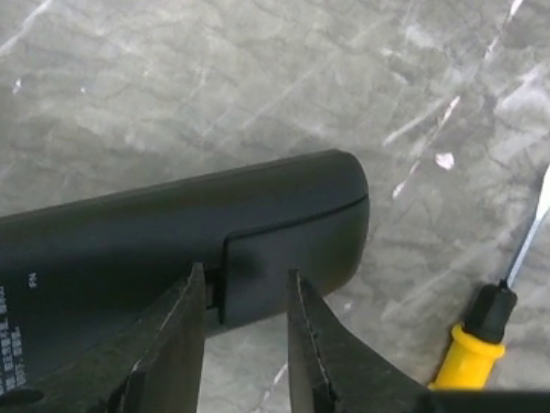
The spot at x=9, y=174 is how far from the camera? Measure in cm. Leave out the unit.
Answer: 19.2
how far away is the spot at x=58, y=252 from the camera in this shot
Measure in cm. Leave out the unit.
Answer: 13.0
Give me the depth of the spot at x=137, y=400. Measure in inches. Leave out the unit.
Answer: 3.1
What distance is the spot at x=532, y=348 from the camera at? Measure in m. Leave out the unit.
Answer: 0.231
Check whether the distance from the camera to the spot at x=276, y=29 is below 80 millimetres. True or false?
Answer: false
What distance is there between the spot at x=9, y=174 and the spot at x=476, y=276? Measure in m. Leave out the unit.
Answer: 0.166
